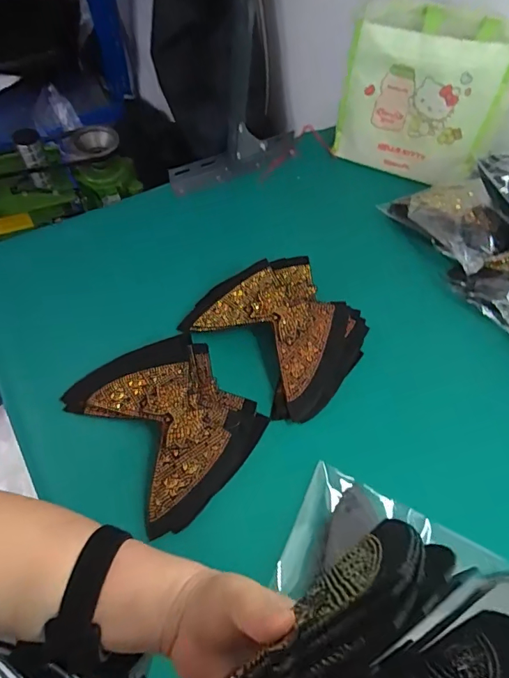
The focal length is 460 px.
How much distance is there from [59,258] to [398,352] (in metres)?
0.617

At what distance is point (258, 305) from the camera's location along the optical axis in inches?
24.68

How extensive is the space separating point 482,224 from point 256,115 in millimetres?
909

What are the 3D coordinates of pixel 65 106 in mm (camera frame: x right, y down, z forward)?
(-663, -809, 1631)

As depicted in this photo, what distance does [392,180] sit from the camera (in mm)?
834

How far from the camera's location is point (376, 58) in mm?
710

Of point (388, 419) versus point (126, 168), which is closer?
point (388, 419)

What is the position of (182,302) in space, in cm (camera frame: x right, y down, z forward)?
(-14.0, -7.0, 89.1)

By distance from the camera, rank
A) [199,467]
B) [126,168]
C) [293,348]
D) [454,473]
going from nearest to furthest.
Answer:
[199,467] < [293,348] < [454,473] < [126,168]

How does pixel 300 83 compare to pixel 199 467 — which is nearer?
pixel 199 467

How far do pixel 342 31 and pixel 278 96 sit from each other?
23.0 cm

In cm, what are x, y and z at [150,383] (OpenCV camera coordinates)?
(-13.2, 5.7, 57.3)

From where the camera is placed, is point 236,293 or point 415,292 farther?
point 415,292

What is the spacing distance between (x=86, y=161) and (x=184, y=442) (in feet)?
2.808

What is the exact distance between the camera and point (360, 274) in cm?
86.0

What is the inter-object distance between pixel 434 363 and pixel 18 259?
0.722m

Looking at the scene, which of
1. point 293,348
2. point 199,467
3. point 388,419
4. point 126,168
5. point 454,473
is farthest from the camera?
point 126,168

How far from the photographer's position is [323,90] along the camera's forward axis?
129.6cm

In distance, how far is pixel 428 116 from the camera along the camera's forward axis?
2.430ft

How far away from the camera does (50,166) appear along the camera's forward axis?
1.079m

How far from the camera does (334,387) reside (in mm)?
594

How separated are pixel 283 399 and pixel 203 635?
355 millimetres

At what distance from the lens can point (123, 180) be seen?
1196mm
